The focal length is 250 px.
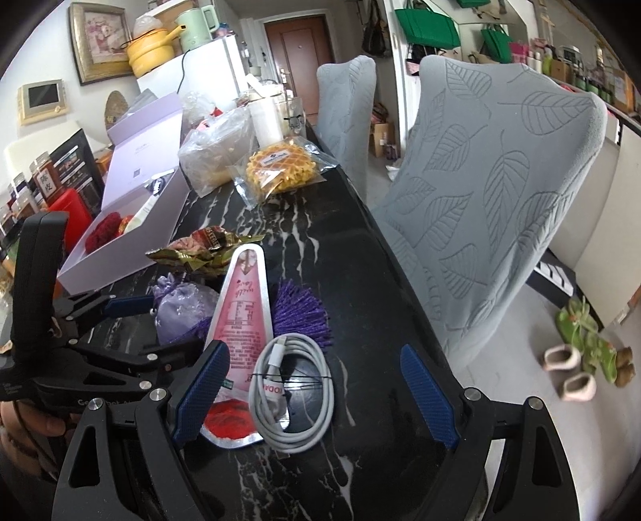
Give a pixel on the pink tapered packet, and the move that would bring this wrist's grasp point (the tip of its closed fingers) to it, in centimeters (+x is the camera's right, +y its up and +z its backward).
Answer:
(242, 308), offset (-5.4, 1.1, -4.6)

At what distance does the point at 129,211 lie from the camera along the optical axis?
1.337 feet

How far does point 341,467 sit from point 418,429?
0.05 meters

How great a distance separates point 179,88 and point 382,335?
1.24m

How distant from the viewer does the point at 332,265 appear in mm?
218

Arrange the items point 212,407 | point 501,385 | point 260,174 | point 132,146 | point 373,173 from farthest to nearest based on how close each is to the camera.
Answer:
point 373,173, point 501,385, point 132,146, point 260,174, point 212,407

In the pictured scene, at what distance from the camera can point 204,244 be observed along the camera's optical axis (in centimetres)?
20.4

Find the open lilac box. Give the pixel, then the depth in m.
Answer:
(132, 256), 0.260 m

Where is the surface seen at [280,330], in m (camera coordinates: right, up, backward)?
(-0.025, -0.041, -0.173)

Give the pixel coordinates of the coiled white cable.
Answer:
(291,388)

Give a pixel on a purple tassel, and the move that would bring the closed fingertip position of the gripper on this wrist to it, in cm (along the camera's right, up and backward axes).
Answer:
(300,308), offset (-1.3, 1.0, -5.9)

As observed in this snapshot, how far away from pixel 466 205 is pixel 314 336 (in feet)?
1.14

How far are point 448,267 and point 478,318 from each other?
0.341ft

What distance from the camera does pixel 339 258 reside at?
0.22 meters

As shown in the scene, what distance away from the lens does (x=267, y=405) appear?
12.7 centimetres

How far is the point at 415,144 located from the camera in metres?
0.47

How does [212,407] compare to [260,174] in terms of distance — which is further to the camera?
[260,174]

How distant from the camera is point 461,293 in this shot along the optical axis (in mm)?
352

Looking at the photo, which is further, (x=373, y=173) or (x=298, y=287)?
(x=373, y=173)

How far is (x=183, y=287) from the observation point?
183 millimetres

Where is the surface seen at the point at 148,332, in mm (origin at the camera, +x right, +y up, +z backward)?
(-166, -58, -201)
